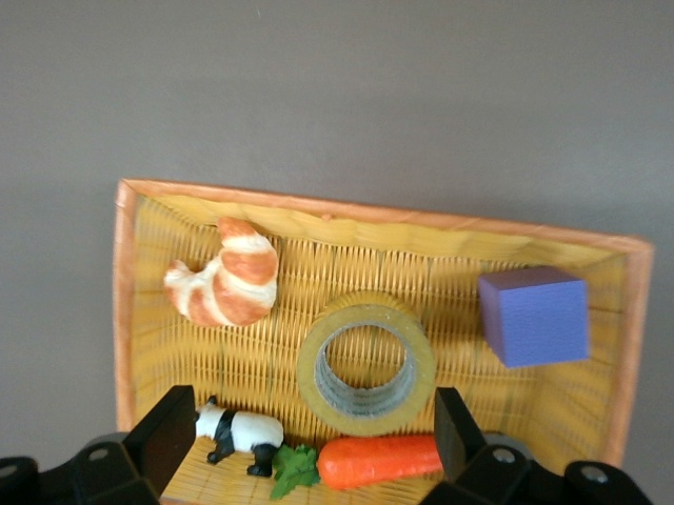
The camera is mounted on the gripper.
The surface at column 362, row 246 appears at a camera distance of 36 cm.
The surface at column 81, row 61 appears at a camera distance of 36 cm.
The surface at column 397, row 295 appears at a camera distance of 37 cm.
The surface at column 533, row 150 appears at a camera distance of 34 cm.
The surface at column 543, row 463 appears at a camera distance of 36 cm.
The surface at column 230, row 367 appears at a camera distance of 39 cm.
